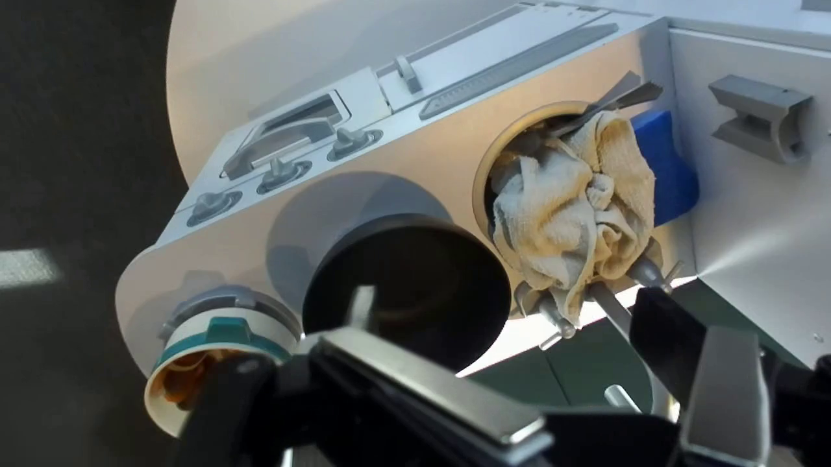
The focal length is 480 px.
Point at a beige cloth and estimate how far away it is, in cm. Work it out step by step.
Location: (575, 198)
Edge pixels: (518, 270), (636, 144)
Size in pixels = sqrt((636 - 518)**2 + (270 - 144)**2) = 173 px
True size ~ 15.5 cm
Depth = focal length * true size / size in pixels = 480 * 15.5 / 173 = 43.0 cm
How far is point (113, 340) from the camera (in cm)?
183.6
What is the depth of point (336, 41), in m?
0.777
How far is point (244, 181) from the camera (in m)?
0.485
